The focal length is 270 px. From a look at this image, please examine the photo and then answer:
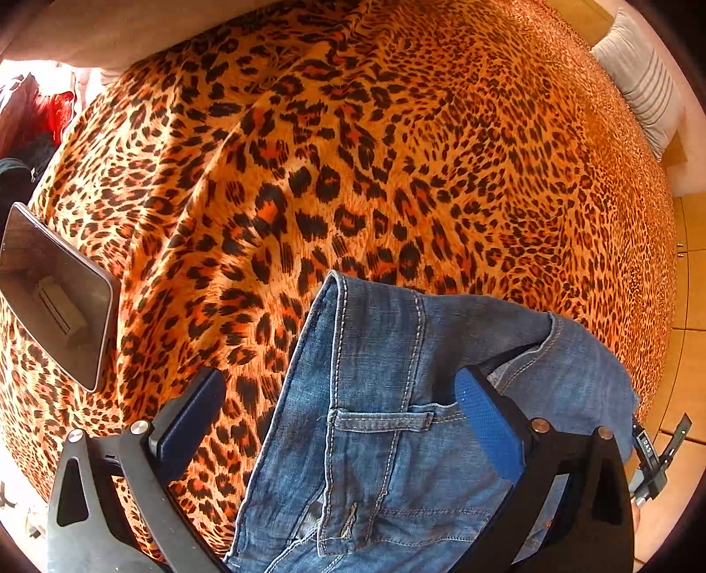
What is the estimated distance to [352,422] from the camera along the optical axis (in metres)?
0.113

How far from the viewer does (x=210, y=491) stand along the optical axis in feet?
0.535

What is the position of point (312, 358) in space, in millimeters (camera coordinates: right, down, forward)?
(-13, 29, 115)

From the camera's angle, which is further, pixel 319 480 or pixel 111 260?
pixel 111 260

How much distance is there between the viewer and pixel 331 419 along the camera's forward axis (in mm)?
113

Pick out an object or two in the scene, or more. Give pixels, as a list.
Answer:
- jeans (397, 397)
- leopard-print bedspread (353, 176)
- striped pillow (640, 84)

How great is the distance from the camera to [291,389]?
0.377 feet

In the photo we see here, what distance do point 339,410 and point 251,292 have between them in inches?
4.00

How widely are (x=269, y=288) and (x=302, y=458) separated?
0.109 m

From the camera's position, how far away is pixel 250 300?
0.176 m

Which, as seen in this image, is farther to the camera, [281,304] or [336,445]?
[281,304]

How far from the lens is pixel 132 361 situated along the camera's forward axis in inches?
5.92

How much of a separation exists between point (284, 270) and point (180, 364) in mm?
104

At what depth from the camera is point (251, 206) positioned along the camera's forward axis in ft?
0.562

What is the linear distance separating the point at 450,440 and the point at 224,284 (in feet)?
0.557

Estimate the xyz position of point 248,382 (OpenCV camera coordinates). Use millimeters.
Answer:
(-66, 64, 174)

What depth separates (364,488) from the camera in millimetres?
115
